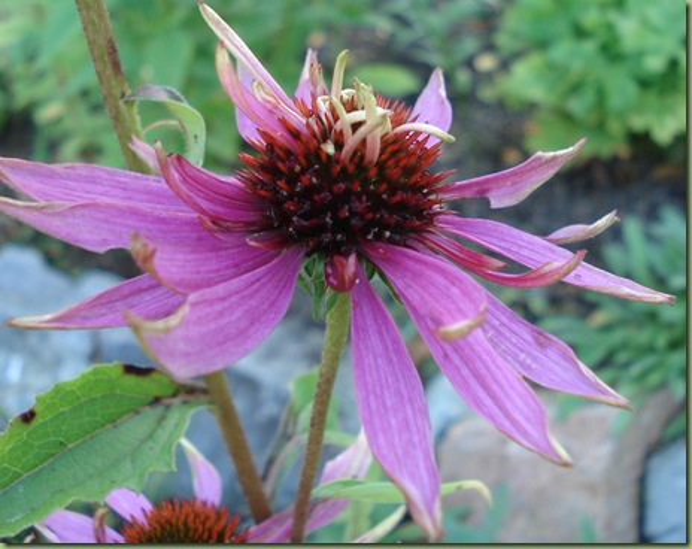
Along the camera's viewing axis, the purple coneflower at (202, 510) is 13 inches out.
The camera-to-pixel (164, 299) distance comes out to 11 inches.
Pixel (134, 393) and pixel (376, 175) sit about 3 inches from each other.
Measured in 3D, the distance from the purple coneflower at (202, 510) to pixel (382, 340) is 3 inches.
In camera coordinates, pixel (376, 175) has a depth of 12 inches.
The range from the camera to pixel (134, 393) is 12 inches.
